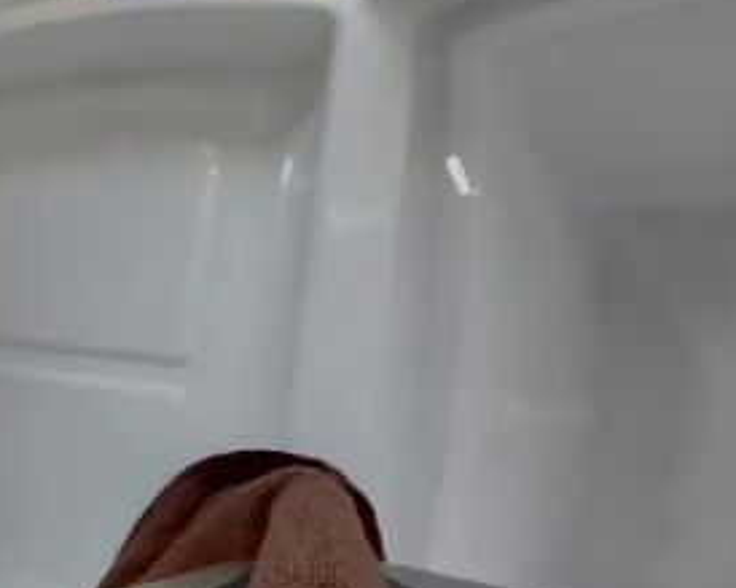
How much greater is the camera distance to the spot at pixel [608, 444] than to the spot at pixel [468, 441]? Reply in plain English.

Seen from the camera, the spot at pixel [608, 444] lies further off than the spot at pixel [468, 441] by about 8.7 cm.

I'd like the distance from the camera to the spot at pixel [436, 543]. Reply in plain English.

The spot at pixel [436, 543] sits 13.2 cm from the camera.

From the viewpoint of this shot, is the spot at pixel [30, 87] under 29 cm away?

yes

How far is the spot at pixel [237, 178] from me, looking through this camera? Reply in plain English.

In this image, the depth of the spot at pixel [237, 178] is roughly 17.4 cm.

Depth estimate for the spot at pixel [130, 140], please. Reply in plain English.

Along the camera's viewing axis, the spot at pixel [130, 140] is 17.2 cm out.

